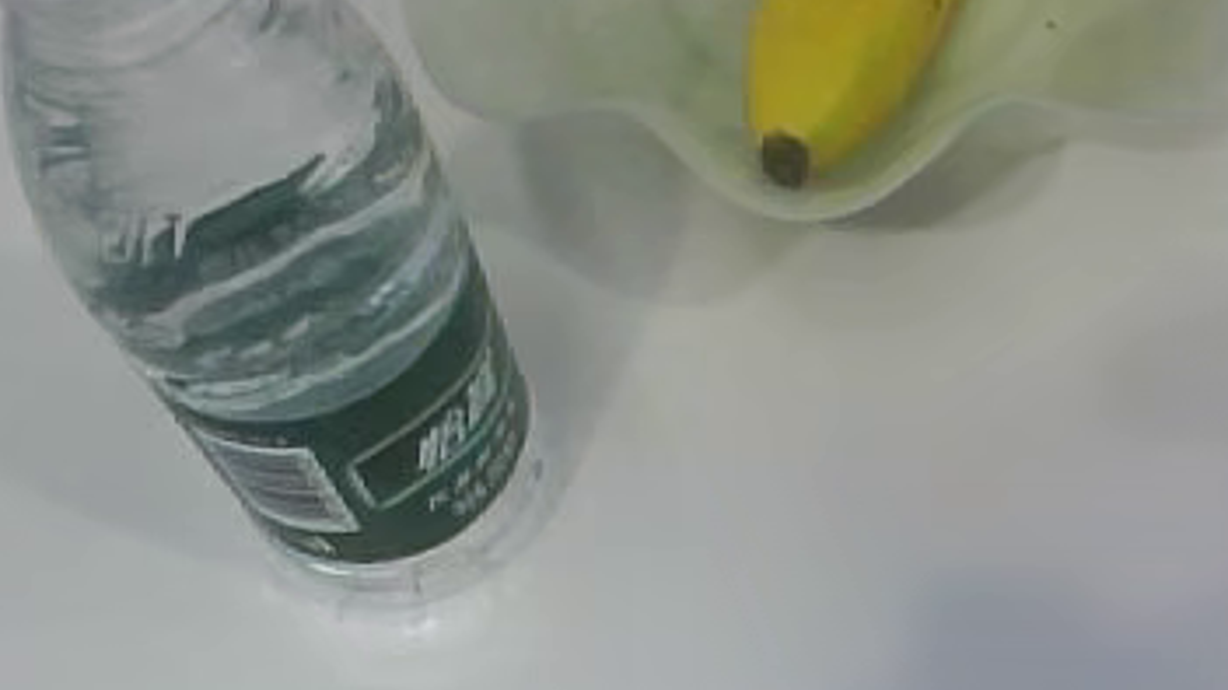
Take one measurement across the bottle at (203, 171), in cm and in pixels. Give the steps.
True span ≈ 5.5 cm
Edges: (47, 240), (403, 84)
Span in the image = √((403 - 47)² + (240 - 84)²) = 389 px
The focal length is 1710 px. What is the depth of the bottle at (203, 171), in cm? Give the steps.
Distance = focal length · true span / span in the image = 1710 · 5.5 / 389 = 24.2 cm
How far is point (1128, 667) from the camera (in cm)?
32.8
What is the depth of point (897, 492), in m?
0.348
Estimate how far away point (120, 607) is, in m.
0.353
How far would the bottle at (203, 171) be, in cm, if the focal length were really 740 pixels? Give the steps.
Distance = focal length · true span / span in the image = 740 · 5.5 / 389 = 10.5 cm
